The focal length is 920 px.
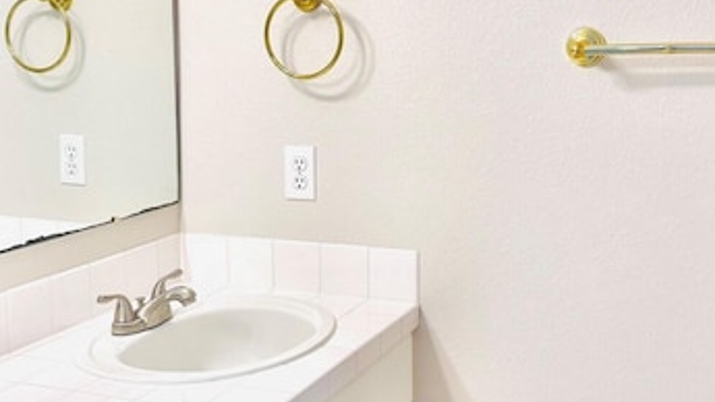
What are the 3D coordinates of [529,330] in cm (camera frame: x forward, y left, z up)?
(169, -31, -24)

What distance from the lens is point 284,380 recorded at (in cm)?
142

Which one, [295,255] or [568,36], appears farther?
[295,255]

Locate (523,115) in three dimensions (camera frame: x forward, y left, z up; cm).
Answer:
(163, -30, 15)

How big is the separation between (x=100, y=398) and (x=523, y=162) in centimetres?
81

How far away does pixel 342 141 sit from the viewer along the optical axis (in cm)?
178

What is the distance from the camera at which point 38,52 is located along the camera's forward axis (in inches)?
66.6

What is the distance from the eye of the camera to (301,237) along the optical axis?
186 centimetres

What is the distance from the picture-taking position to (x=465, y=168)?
66.6 inches

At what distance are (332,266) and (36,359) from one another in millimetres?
571

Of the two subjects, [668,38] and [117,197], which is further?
[117,197]

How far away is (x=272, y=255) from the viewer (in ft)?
6.19

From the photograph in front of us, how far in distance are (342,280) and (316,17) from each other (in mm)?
518

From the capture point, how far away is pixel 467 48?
166 cm

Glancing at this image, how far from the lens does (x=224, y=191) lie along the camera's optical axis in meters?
1.92

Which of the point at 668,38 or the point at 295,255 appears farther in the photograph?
the point at 295,255

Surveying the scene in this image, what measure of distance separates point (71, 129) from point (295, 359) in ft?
2.13

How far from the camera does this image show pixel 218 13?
1.86m

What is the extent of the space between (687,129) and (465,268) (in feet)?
1.55

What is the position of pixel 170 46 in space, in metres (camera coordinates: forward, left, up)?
(1.91, 0.39, 0.32)

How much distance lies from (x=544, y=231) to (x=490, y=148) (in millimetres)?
178
